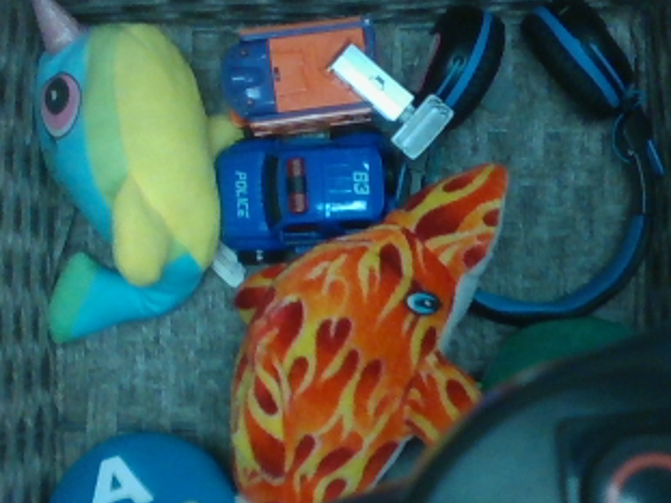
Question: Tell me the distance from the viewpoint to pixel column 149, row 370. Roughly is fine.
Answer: 45 centimetres.

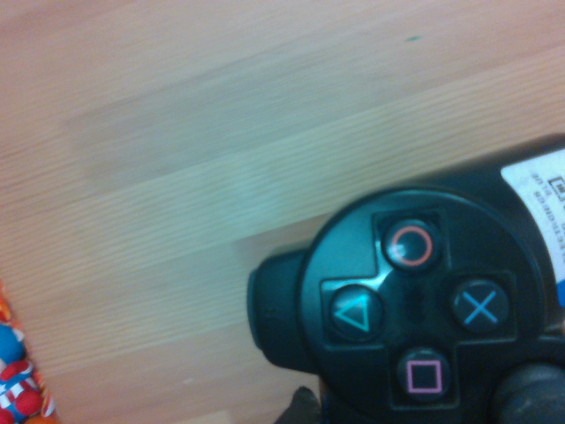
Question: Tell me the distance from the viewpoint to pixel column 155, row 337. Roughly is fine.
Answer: 28 centimetres.

